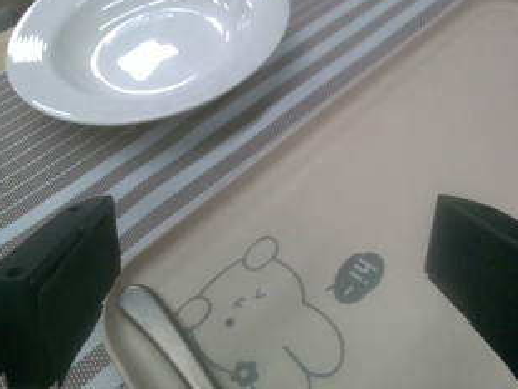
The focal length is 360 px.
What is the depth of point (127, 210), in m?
0.22
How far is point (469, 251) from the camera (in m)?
0.08
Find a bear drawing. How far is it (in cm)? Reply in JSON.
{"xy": [249, 321], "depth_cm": 17.6}
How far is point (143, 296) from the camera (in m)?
0.18
